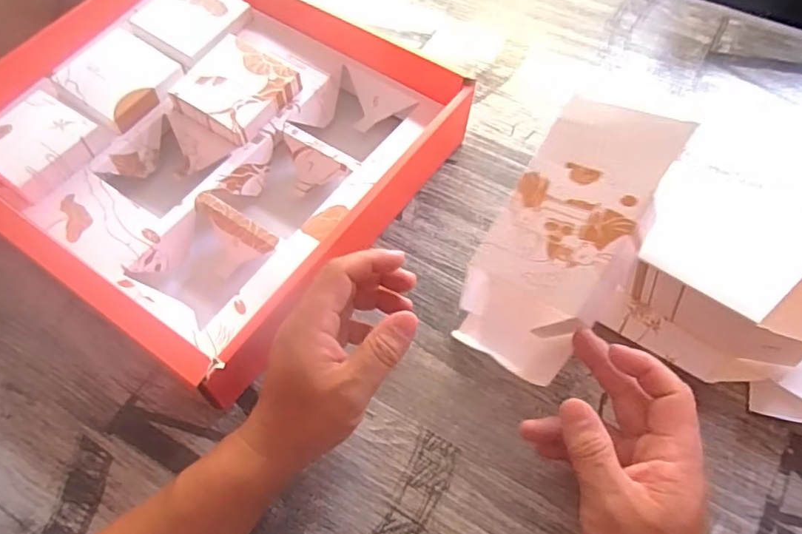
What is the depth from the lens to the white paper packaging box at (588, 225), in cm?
38.3
